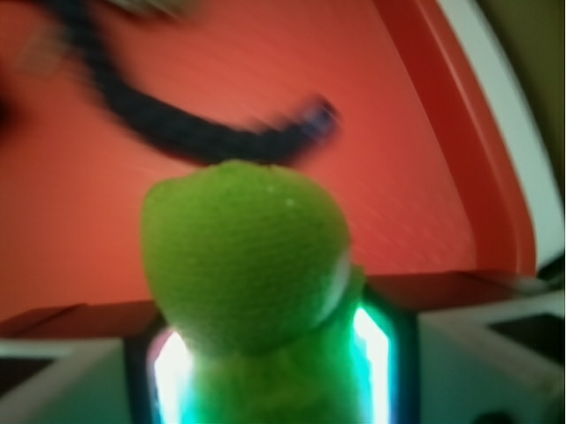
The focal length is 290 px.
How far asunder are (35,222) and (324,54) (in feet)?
0.488

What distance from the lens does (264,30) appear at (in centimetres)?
13.2

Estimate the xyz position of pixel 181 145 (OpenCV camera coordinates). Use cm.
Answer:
(-3.7, -3.0, 12.3)

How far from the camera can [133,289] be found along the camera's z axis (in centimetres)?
11.9

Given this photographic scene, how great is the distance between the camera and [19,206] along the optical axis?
118 mm

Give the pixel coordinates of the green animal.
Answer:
[248, 266]

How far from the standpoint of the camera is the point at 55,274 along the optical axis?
0.118m

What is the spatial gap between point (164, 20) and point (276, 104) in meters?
0.065

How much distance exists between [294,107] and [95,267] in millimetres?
110

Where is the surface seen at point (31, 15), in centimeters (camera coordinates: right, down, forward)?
(-11.2, -9.4, 11.9)

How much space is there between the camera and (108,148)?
4.79 inches

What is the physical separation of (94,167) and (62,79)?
0.044 metres

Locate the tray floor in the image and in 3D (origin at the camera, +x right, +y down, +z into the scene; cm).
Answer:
(266, 106), at (-0.1, -4.9, 12.9)

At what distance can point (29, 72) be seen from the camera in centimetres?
12.0

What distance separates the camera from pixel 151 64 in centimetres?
12.6

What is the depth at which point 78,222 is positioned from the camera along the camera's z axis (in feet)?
0.393
